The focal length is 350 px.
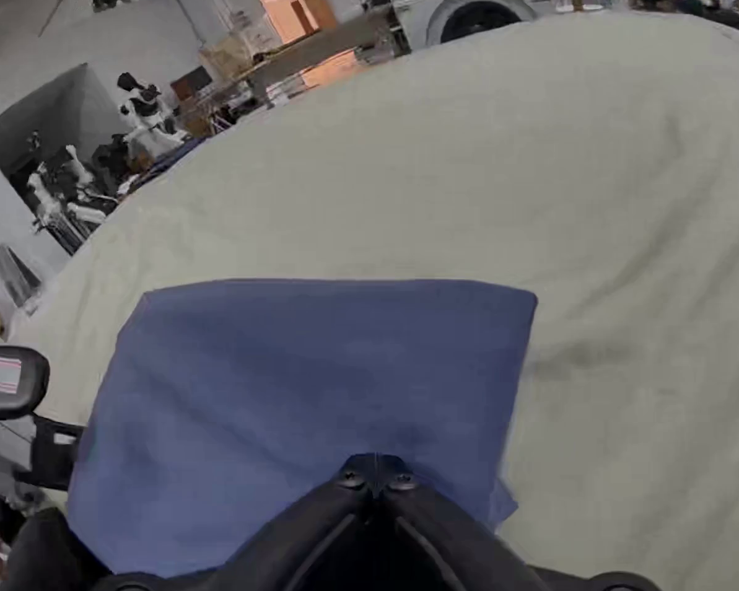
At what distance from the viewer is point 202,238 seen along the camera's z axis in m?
0.370

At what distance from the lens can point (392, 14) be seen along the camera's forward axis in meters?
1.149

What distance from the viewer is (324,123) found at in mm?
511

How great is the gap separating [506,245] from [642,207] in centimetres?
8.7

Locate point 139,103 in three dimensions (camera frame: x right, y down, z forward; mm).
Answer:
(-2459, -2060, 2880)

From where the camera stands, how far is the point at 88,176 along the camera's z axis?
97.40 inches

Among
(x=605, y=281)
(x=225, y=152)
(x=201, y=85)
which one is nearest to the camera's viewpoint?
(x=605, y=281)

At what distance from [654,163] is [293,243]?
0.271 meters

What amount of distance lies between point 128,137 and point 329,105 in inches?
148.83

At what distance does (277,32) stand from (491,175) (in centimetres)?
692.6

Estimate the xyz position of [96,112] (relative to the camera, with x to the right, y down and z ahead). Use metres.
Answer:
(-3.947, -2.662, 3.636)

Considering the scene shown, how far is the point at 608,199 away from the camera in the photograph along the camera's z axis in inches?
6.68

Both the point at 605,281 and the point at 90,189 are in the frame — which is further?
the point at 90,189

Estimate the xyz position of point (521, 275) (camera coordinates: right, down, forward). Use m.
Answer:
(0.074, -0.010, 0.162)

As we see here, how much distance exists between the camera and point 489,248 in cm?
18.3

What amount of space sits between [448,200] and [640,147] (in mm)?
152

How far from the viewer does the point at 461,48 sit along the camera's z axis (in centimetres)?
62.4

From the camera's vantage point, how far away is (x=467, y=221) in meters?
0.206

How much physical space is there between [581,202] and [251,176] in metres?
0.423

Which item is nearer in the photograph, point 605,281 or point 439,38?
point 605,281

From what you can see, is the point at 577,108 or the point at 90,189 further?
the point at 90,189

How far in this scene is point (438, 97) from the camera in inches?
15.79

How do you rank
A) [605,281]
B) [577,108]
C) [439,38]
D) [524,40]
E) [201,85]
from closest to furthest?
[605,281]
[577,108]
[524,40]
[439,38]
[201,85]
